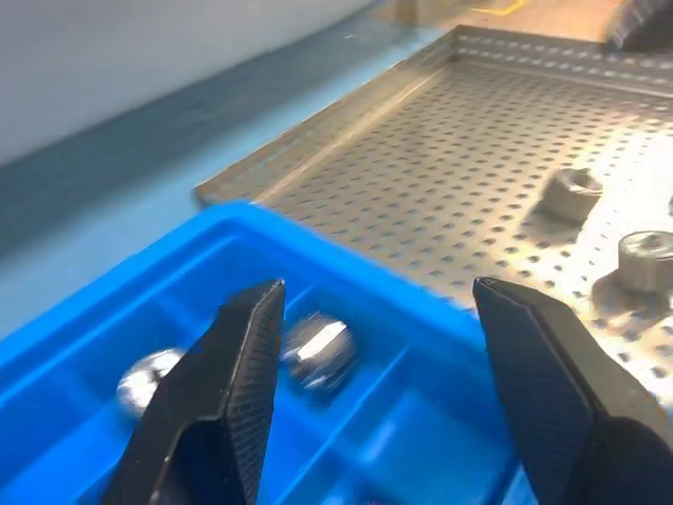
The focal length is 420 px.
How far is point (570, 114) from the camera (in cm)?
39.6
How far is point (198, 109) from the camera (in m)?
0.473
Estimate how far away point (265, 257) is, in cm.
21.8
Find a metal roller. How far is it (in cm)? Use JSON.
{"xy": [646, 251], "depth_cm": 22.2}
